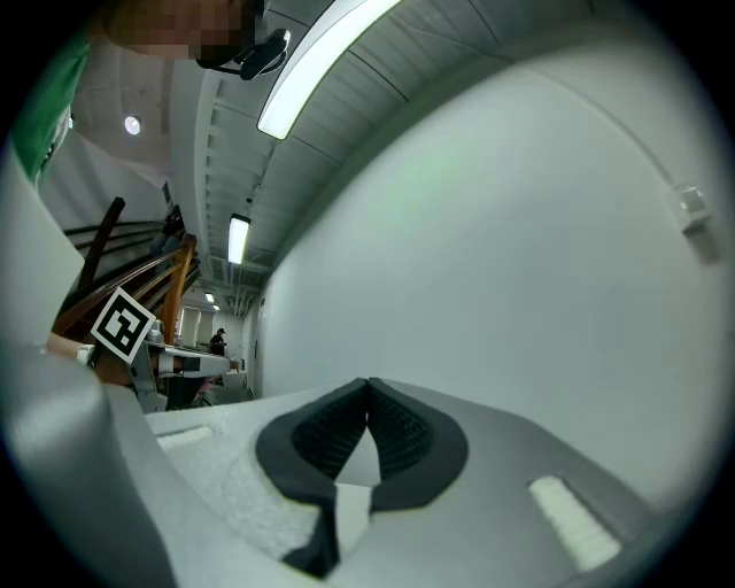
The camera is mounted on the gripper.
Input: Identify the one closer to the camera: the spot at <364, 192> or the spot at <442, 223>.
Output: The spot at <442, 223>
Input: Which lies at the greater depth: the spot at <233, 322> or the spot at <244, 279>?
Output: The spot at <233, 322>
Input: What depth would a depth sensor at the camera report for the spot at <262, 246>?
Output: 250 cm
